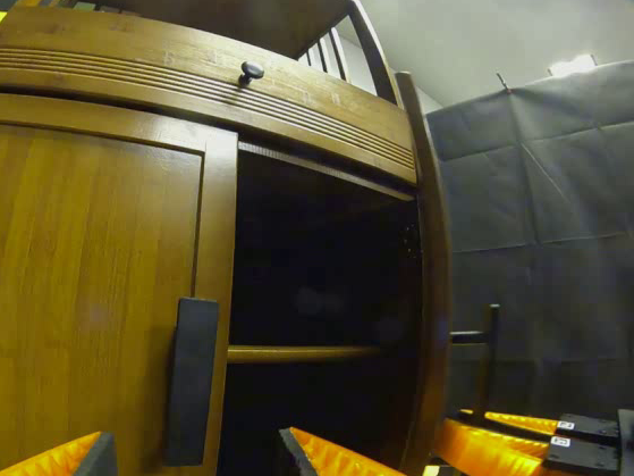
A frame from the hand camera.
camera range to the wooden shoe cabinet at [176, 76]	31.4 cm
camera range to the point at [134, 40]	29.7 cm
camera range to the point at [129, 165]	26.7 cm
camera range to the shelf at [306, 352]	33.2 cm
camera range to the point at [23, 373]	17.6 cm
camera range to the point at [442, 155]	135.4 cm
